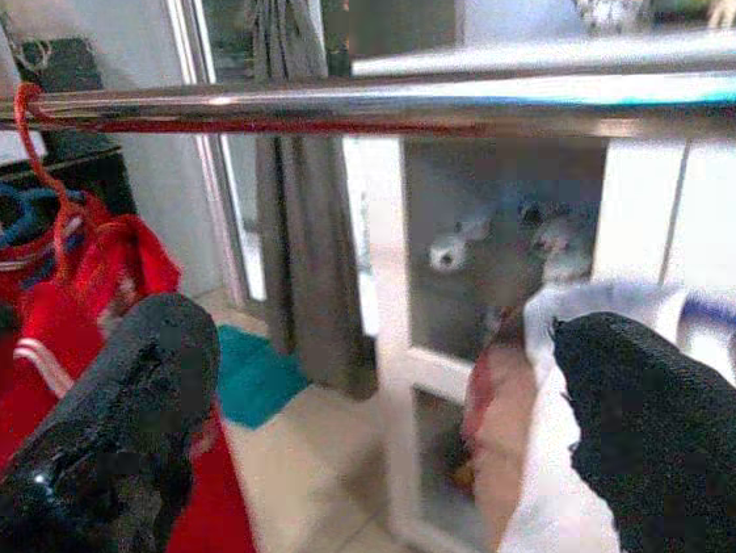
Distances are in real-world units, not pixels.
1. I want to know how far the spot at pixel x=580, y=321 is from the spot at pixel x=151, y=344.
About 7.5 cm.
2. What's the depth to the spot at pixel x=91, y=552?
About 6.0 cm.
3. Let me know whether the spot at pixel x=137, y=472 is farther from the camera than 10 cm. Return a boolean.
False
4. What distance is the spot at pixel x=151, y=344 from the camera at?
About 7.9 cm.
